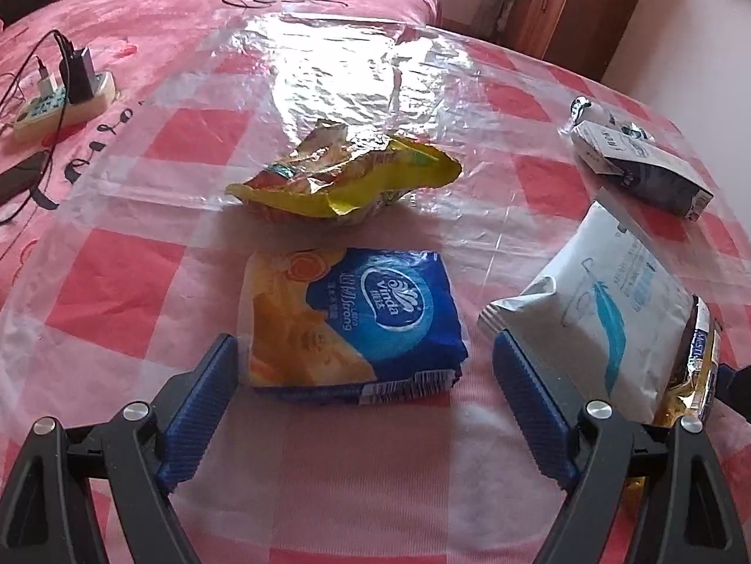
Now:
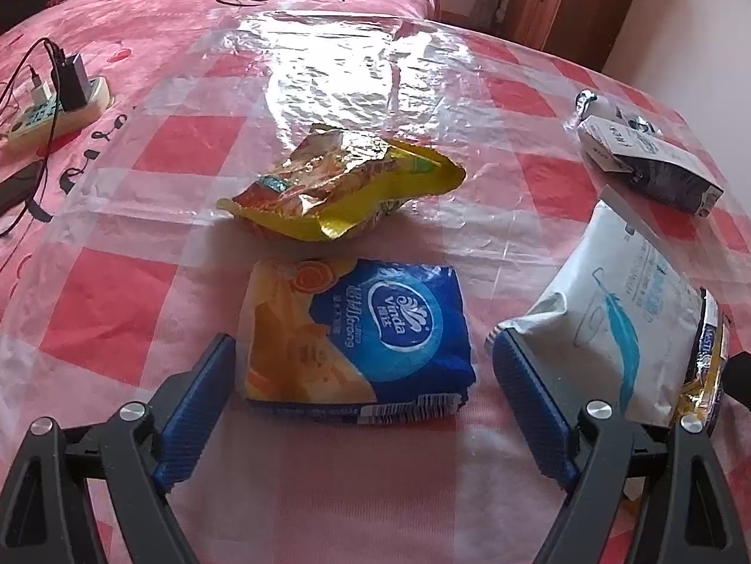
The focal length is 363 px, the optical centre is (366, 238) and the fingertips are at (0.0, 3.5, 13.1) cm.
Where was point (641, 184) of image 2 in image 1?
[632, 186]
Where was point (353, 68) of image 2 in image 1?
[356, 69]
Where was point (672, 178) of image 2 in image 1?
[662, 181]
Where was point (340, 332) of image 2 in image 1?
[337, 316]
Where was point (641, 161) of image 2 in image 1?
[632, 164]
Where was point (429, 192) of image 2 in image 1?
[427, 185]
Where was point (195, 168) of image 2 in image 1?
[204, 158]
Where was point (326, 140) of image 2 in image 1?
[332, 133]
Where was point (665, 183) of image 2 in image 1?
[656, 186]
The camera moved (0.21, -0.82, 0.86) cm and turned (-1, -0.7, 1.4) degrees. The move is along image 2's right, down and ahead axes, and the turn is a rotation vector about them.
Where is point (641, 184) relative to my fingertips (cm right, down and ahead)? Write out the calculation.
Match in image 1: (632, 186)
Lens distortion: noticeable, but triangulation still works here
Corrected for the turn = (632, 186) rotated by (1, 0.7, -1.4) degrees = (638, 172)
Parallax in y = 172 - 184 = -12 px
Pixels from centre = 172 - 238 = -66 px
Depth = (focal length * move down - pixels from centre * move ahead) / parallax = (363 * (-0.82) - (-66) * 0.86) / (-12) = (-297.66 - (-56.76)) / (-12) = -240.9 / (-12) = 20.1 cm
Right of the camera ≈ 19.6 cm
Down from the camera ≈ -3.9 cm
Offset = (right, down, depth) - fingertips = (19.6, -3.9, 20.1) - (0.0, 3.5, 13.1) = (19.6, -7.4, 7.0) cm
If I closed now, would that point be between the fingertips? no
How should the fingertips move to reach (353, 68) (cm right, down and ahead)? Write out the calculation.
Match in image 1: (356, 69)
Lens distortion: small
Corrected for the turn = (356, 69) rotated by (1, 0.7, -1.4) degrees = (356, 62)
Parallax in y = 62 - 68 = -6 px, too small to triangulate
Estimated depth ≈ 25.9 cm
Right of the camera ≈ -1.0 cm
Down from the camera ≈ -13.2 cm
Offset = (right, down, depth) - fingertips = (-1.0, -13.2, 25.9) - (0.0, 3.5, 13.1) = (-1.0, -16.7, 12.8) cm
If I closed now, would that point be between the fingertips? no
